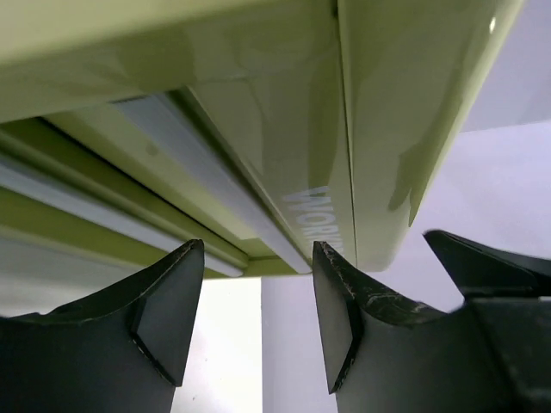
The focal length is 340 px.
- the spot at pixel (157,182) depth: 154 millimeters
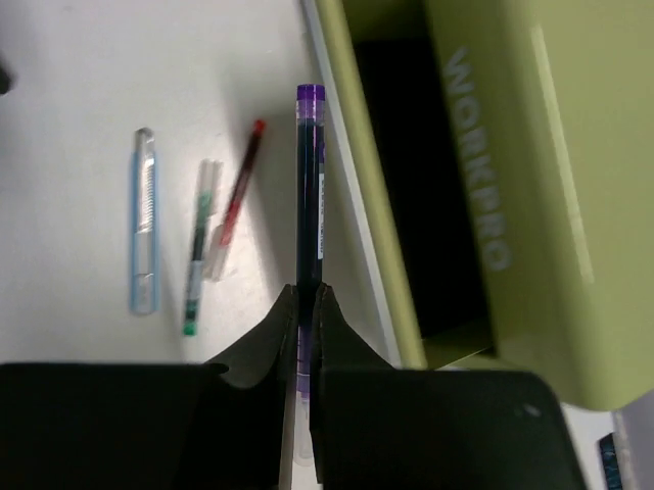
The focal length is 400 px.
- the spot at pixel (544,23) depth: 192 millimeters
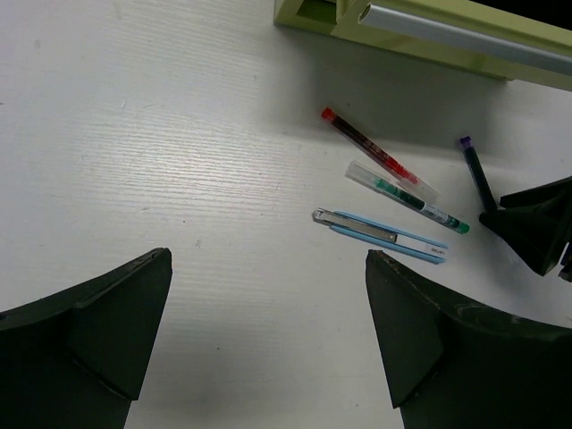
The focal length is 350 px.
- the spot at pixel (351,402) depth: 309 millimeters
